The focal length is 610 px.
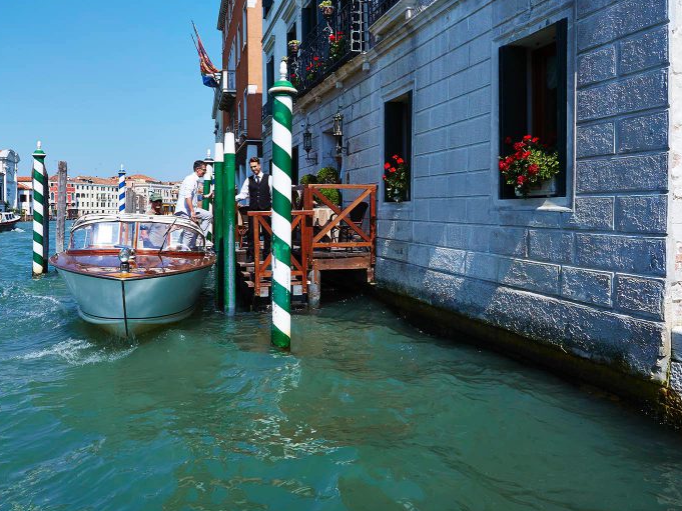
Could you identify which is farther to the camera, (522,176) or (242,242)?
(242,242)

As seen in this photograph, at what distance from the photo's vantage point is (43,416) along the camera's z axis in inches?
174

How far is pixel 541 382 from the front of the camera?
5.15 metres

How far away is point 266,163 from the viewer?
19356mm

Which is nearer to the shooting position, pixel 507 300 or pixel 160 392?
pixel 160 392

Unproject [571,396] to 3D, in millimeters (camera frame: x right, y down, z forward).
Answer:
(1772, 1090, 4805)

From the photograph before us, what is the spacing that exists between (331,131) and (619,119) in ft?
24.0

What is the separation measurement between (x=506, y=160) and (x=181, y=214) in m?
5.00

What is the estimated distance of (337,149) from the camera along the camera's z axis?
11.3m

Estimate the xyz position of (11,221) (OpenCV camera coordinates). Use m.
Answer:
(-26.77, -2.77, 47.62)

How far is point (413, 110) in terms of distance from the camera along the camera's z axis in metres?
8.12

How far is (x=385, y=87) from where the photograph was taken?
917cm

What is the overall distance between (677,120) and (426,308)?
3899mm

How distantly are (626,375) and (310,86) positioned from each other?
9272 millimetres

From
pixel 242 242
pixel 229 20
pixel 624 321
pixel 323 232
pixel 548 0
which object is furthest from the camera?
pixel 229 20

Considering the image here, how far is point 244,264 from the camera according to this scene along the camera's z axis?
369 inches

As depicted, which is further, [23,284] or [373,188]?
[23,284]

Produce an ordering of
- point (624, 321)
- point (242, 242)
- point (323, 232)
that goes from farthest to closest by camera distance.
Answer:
point (242, 242) → point (323, 232) → point (624, 321)

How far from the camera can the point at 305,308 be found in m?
8.72

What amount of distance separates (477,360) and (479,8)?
370 centimetres

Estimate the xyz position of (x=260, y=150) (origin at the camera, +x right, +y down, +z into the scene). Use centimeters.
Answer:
(-265, -346, 1971)

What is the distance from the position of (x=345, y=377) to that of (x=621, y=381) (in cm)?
219

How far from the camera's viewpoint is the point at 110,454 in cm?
372
